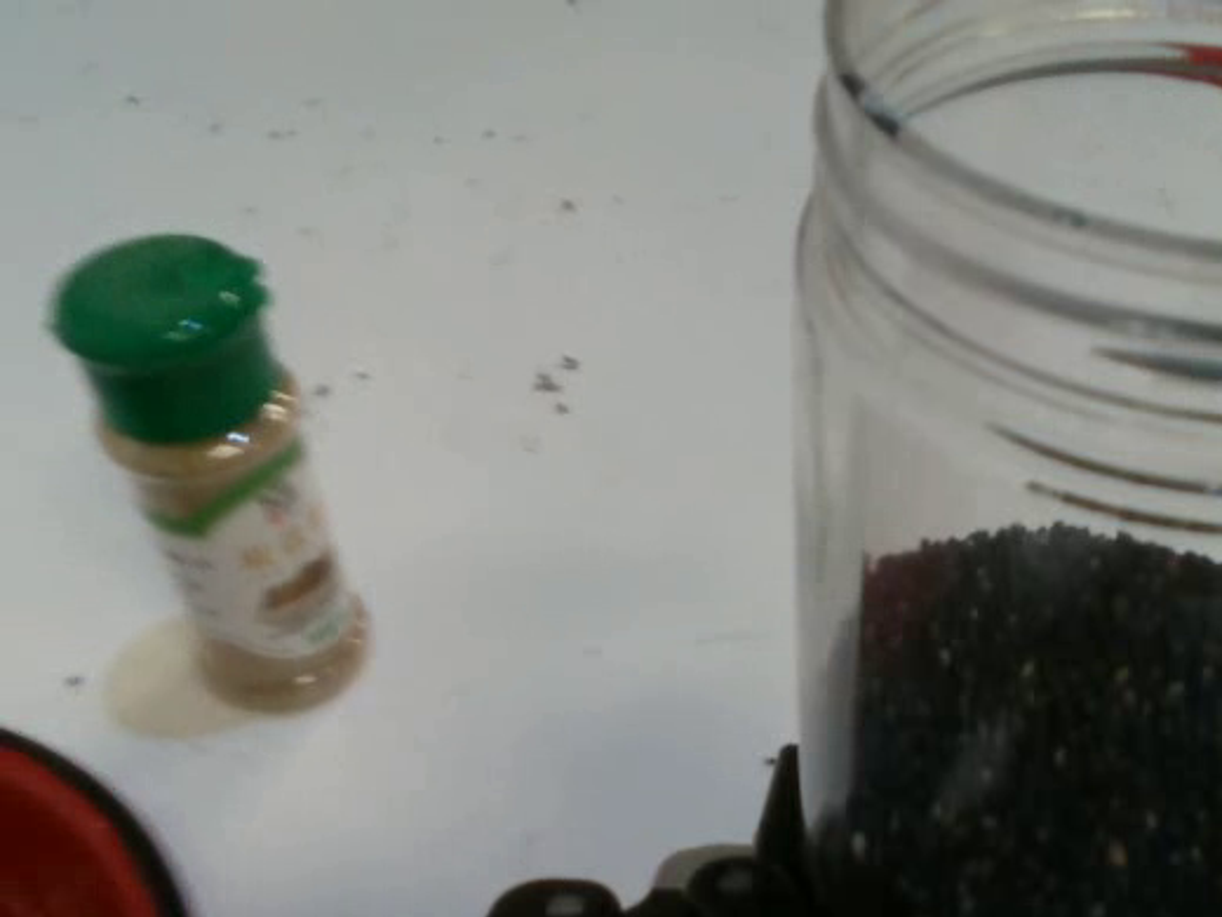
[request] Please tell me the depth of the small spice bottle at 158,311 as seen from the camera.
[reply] ~255 millimeters
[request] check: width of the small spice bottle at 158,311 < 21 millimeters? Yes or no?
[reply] no
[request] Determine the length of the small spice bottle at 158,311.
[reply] ~107 millimeters
